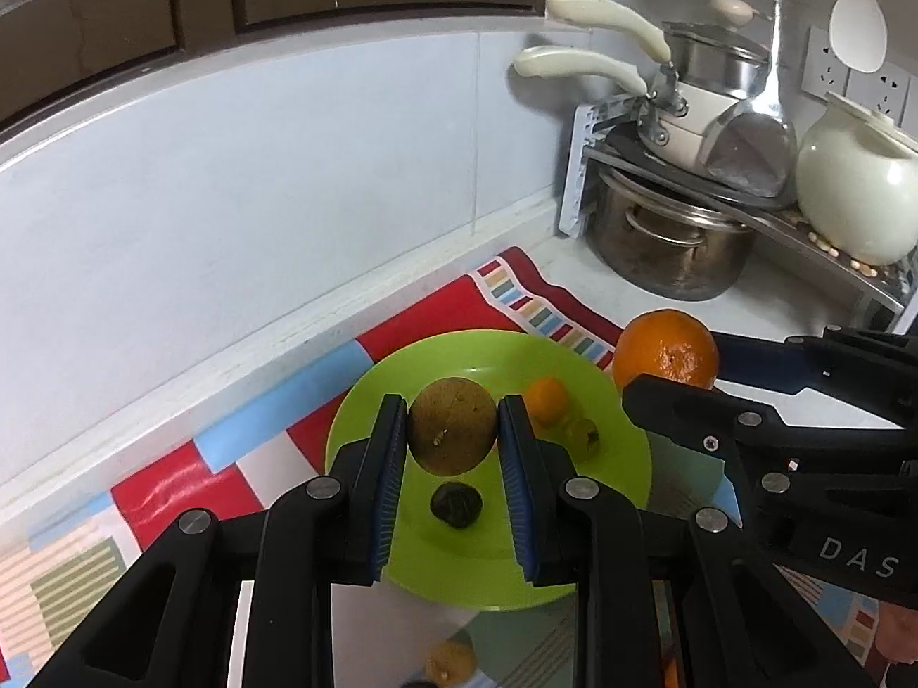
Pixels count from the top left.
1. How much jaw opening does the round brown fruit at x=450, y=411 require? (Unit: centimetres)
about 2.4 centimeters
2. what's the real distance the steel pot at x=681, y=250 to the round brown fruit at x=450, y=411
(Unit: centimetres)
about 36.4 centimeters
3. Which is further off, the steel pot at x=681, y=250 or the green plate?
the steel pot
